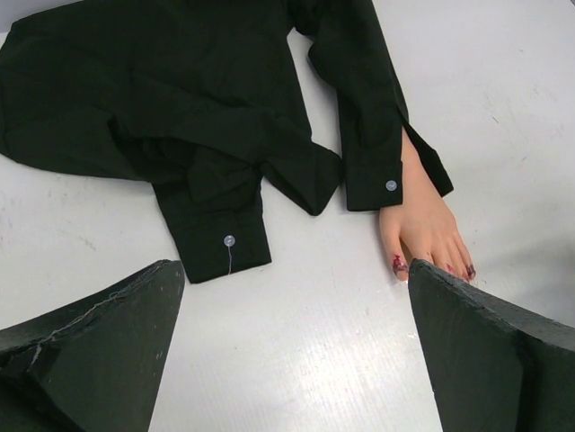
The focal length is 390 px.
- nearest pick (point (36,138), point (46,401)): Point (46,401)
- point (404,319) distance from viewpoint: 41.2 cm
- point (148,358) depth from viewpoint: 11.9 cm
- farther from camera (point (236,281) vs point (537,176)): Point (537,176)
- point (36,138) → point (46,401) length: 42.3 cm
